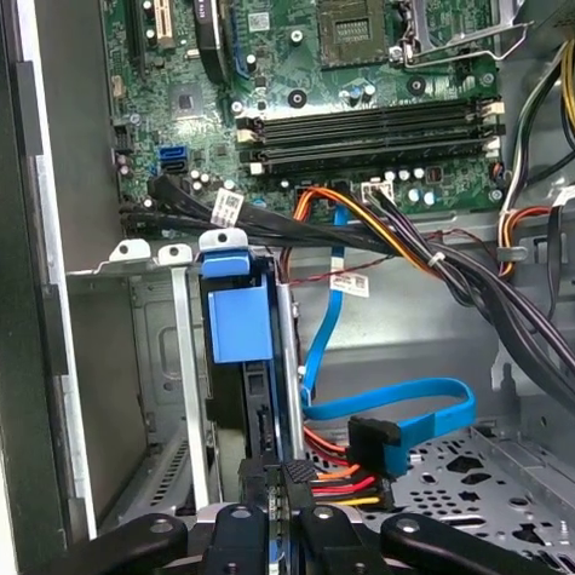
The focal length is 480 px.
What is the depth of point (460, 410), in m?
0.180
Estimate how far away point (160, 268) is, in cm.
18.4
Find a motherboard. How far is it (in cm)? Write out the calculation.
Position in the image: (263, 99)
Edge pixels: (113, 107), (501, 107)
Size in pixels = 501 - 113 = 388 px
Physical size ≈ 24.2 cm
Depth = focal length * physical size / size in pixels = 480 * 24.2 / 388 = 29.9 cm
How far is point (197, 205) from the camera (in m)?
0.251
